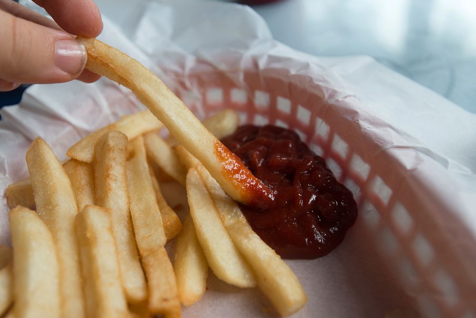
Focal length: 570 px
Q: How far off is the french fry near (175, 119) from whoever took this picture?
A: 0.189 m
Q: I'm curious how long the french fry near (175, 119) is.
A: 0.085 m
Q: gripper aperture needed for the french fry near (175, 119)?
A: 0.009 m
